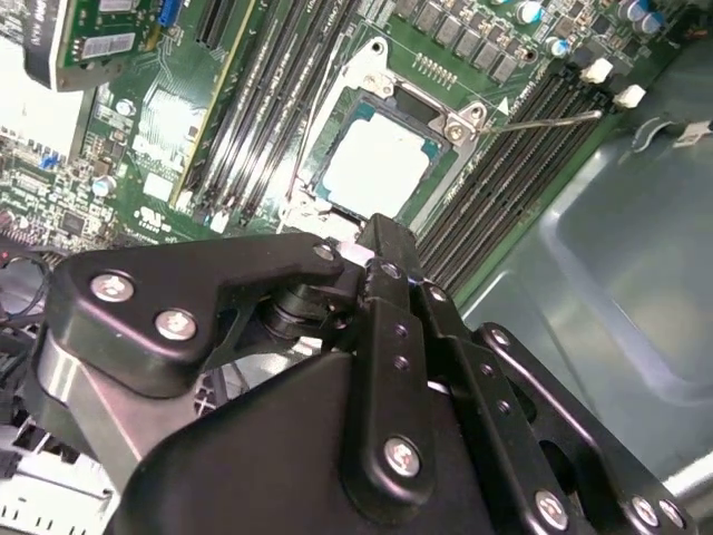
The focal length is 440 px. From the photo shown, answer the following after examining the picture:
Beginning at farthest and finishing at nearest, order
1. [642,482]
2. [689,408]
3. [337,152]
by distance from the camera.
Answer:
[337,152] → [689,408] → [642,482]

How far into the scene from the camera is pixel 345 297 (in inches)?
4.50

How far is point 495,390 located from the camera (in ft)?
0.300

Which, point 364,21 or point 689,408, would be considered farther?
point 364,21

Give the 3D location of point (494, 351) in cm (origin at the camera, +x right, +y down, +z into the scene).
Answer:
(3.7, 2.3, 11.8)

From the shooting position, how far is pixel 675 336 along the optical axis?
149 millimetres

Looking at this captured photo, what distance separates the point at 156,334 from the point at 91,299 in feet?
0.036

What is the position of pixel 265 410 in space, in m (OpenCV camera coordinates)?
(-0.014, 0.023, 0.069)

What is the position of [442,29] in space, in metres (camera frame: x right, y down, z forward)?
(0.038, -0.102, 0.190)

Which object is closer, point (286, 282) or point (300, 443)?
point (300, 443)

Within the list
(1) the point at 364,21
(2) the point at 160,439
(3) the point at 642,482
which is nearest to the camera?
(2) the point at 160,439

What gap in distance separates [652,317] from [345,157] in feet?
0.480

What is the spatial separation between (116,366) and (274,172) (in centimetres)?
17.5

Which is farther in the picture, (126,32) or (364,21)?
(364,21)

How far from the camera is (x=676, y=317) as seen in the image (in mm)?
152

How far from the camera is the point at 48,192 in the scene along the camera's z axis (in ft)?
0.783

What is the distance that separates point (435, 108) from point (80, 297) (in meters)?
0.184

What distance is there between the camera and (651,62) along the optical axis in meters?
0.202

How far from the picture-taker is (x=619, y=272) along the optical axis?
0.183 metres

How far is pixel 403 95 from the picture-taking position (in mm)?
209

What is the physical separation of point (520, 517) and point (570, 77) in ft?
0.618

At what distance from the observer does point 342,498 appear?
6.2cm

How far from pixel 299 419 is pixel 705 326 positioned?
0.143 meters
